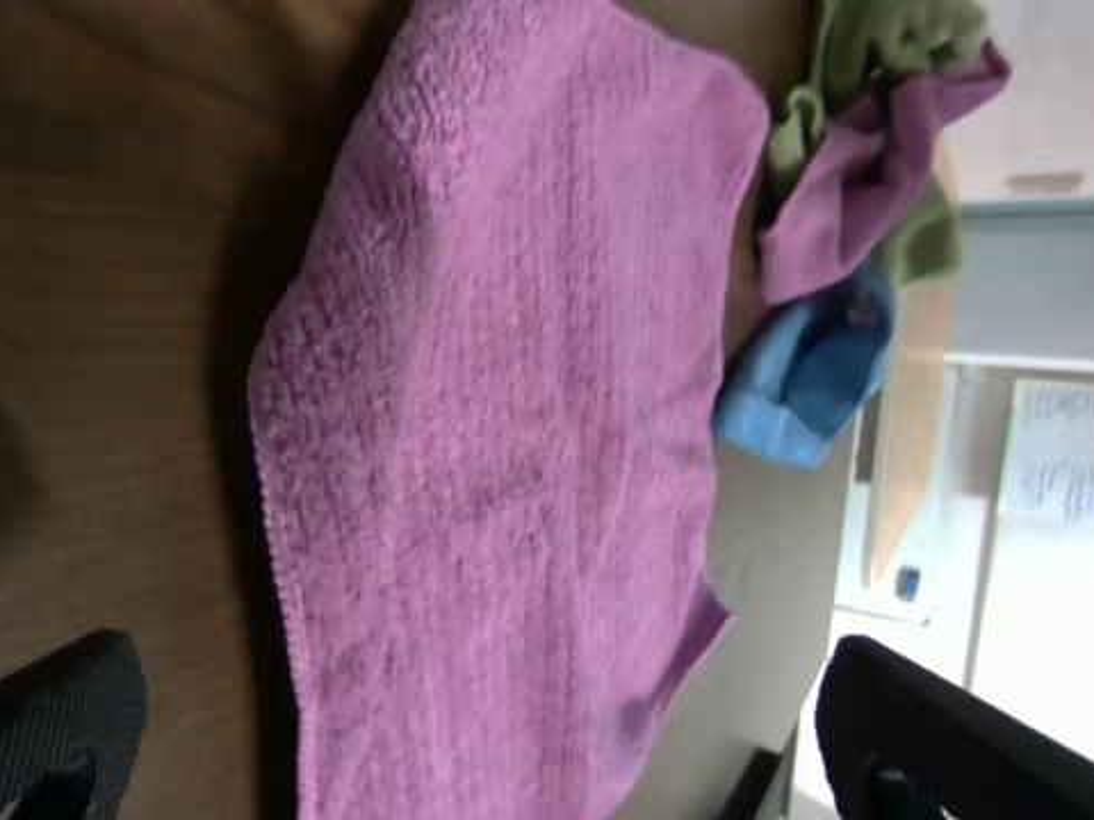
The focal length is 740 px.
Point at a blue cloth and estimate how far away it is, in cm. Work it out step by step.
Pixel: (812, 372)
Endpoints: (767, 328), (862, 402)
Size in pixels = √((862 − 767)² + (402 − 328)²) = 120 px
Physical size ≈ 7.4 cm
Depth = focal length × physical size ÷ size in pixels = 740 × 7.4 ÷ 120 = 45.6 cm
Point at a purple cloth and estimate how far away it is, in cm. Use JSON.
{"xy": [867, 174], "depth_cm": 46.0}
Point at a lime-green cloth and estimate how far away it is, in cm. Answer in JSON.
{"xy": [887, 42], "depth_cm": 47.2}
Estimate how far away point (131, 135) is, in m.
0.117
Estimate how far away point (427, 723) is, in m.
0.200
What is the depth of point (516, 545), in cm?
22.8
